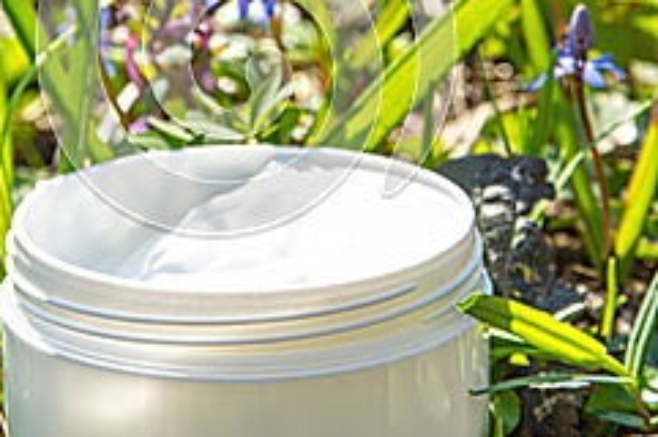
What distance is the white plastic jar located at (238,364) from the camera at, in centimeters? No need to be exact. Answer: 46 cm
